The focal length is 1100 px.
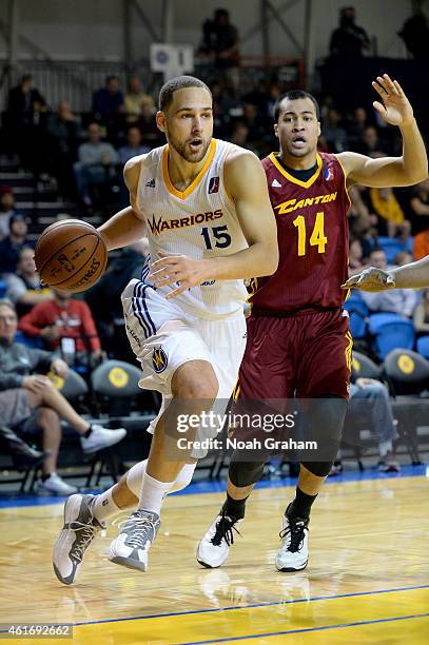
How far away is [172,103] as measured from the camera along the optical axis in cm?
474

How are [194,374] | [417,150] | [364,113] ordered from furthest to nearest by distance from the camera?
[364,113]
[417,150]
[194,374]

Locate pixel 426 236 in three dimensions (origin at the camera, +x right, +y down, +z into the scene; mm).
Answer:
(2643, -1072, 13695)

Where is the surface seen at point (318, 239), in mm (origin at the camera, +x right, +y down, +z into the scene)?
(538, -427, 5660)

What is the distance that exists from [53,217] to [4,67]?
437 centimetres

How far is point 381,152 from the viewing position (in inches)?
692

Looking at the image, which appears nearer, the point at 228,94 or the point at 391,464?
the point at 391,464

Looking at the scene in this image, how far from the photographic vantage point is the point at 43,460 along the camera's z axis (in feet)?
29.6

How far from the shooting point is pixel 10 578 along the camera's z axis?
534cm

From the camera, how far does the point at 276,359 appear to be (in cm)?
561

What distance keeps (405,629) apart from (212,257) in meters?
1.80

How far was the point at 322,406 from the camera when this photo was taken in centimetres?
548

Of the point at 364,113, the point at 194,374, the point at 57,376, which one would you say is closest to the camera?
the point at 194,374

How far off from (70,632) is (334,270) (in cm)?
250

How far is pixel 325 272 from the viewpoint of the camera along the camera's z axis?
565cm

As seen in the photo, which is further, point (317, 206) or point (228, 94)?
point (228, 94)

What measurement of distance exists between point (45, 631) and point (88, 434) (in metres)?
5.20

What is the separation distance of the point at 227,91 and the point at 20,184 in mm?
4950

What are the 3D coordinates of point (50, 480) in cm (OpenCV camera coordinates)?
(-136, 130, 905)

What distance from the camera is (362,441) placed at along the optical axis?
10414mm

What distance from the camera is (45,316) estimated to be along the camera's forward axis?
10.3 meters

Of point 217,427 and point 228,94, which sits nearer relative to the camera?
point 217,427

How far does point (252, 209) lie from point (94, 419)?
5.31 m
